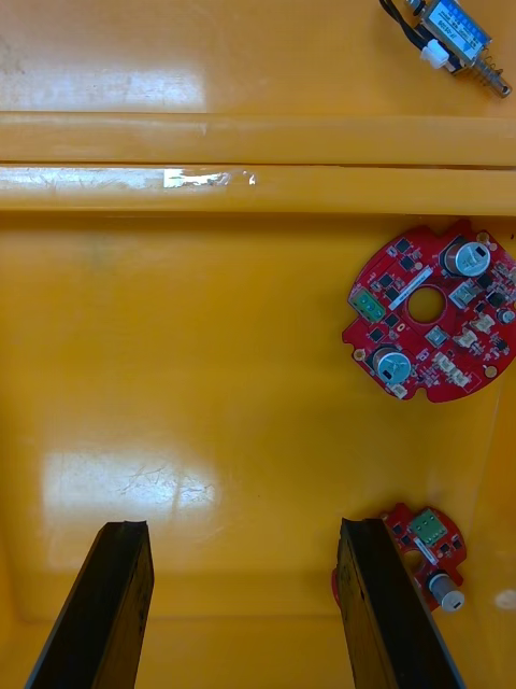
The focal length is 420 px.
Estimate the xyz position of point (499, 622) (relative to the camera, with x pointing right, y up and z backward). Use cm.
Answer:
(15.2, -17.5, -25.3)

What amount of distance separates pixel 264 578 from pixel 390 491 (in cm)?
10.2

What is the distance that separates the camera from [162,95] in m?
0.19

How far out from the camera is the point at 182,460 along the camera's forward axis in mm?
250

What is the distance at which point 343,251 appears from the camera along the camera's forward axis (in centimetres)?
21.5

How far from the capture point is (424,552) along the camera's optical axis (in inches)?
10.55

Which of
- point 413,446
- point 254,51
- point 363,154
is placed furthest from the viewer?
point 413,446

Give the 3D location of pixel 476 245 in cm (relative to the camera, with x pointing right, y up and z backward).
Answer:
(10.6, 4.1, -19.4)

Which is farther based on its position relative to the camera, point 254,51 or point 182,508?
point 182,508

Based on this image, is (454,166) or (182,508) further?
(182,508)

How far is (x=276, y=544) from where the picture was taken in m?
0.27

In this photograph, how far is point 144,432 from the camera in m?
0.24

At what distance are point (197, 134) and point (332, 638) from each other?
312mm

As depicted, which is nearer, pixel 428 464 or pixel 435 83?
pixel 435 83

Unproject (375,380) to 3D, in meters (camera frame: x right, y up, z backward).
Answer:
(0.068, -0.025, -0.224)

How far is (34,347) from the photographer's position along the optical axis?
0.23 meters

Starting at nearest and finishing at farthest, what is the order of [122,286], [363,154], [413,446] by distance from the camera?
[363,154], [122,286], [413,446]

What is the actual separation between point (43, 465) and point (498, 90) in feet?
1.00

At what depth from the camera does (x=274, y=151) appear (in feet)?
0.46

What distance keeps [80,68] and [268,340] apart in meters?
0.16

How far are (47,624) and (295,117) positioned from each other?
1.140 feet

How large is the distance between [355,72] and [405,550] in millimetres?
273

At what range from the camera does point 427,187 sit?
14.5 cm
